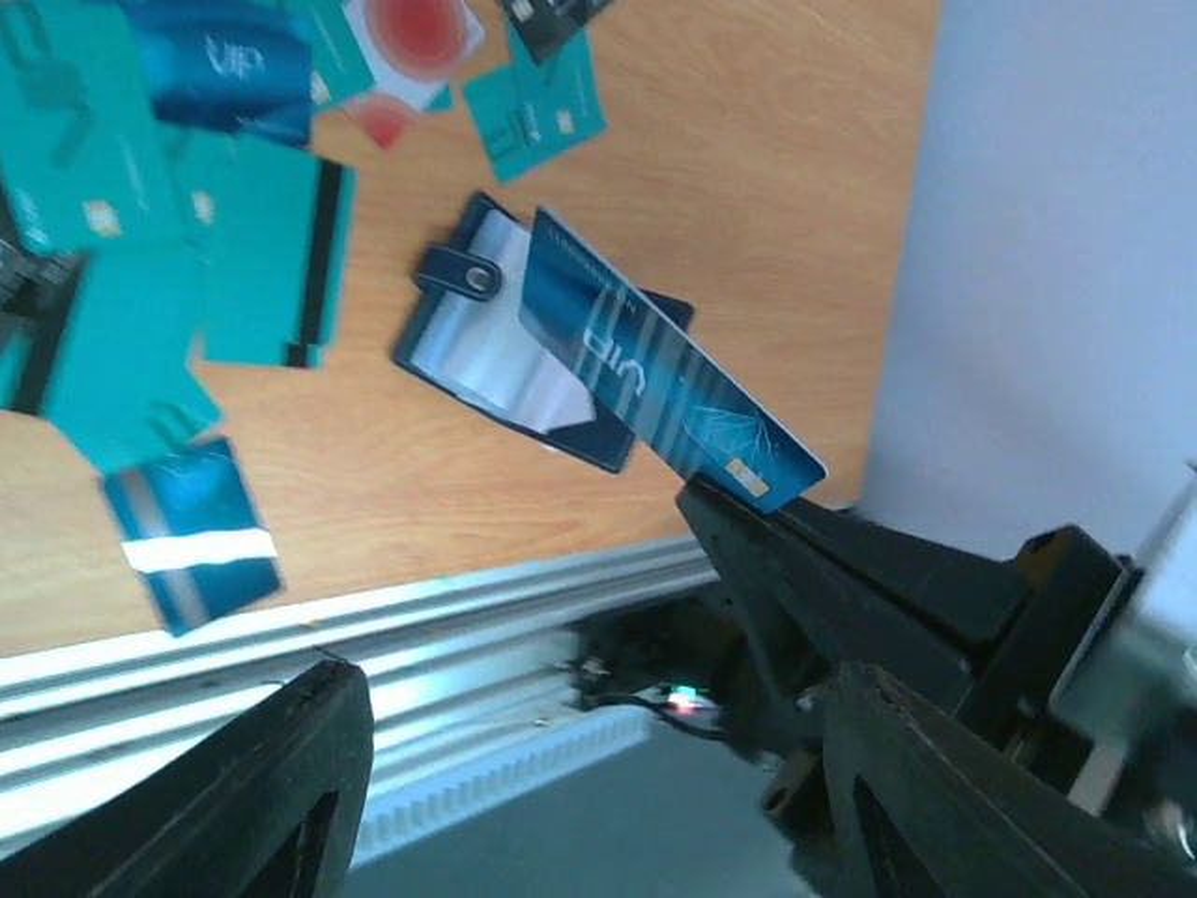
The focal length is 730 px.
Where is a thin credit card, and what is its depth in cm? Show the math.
Pixel: (584, 309)
Endpoints: (529, 262), (786, 502)
Size in the image = √((786 - 529)² + (502 - 262)²) = 352 px
Real size ≈ 8.5 cm
Depth = focal length · real size / size in the image = 730 · 8.5 / 352 = 17.6 cm
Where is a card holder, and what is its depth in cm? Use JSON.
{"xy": [451, 270], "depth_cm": 36.5}
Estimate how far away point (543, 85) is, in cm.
40.0
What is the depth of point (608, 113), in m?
0.432
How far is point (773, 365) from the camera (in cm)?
58.7
